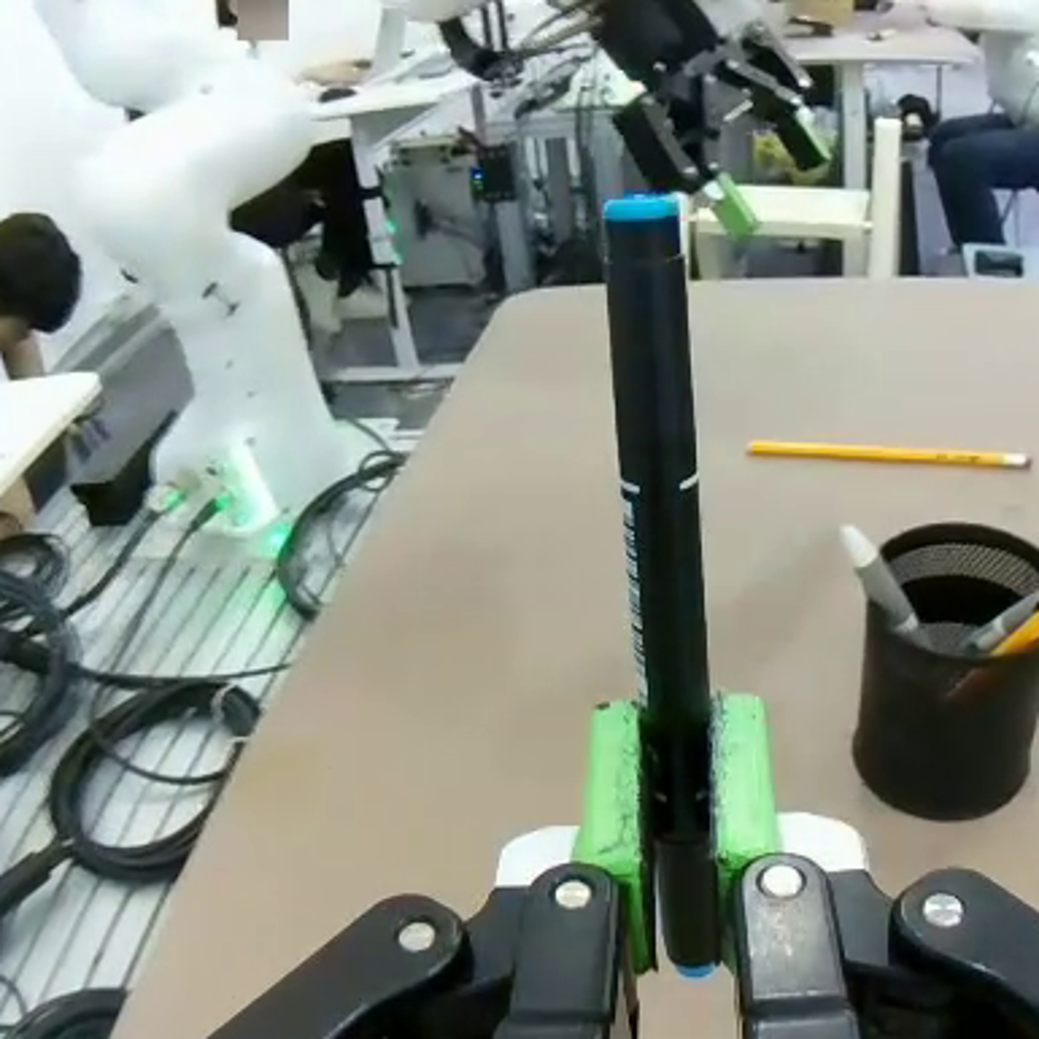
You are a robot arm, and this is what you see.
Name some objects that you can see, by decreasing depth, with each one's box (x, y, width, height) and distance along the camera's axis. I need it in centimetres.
white table: [313, 67, 165, 316], 220.6 cm
white table: [785, 27, 195, 162], 203.2 cm
white chair: [694, 119, 207, 159], 159.9 cm
gray marker: [839, 526, 89, 122], 35.9 cm

